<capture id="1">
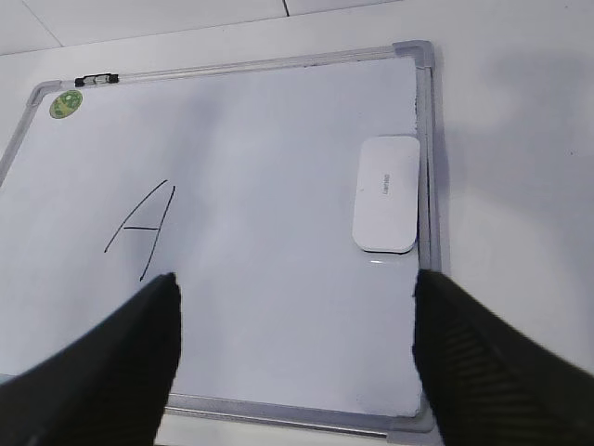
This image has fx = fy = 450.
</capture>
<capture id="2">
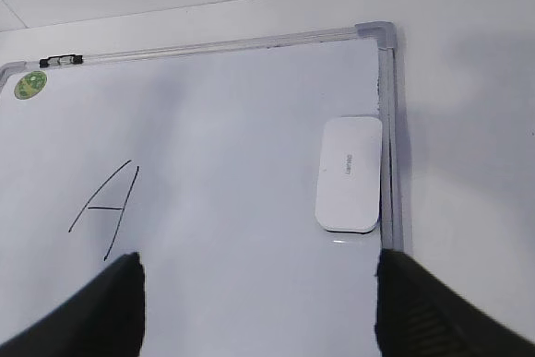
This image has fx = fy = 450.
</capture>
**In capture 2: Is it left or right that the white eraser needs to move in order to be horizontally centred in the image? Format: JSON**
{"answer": "left"}

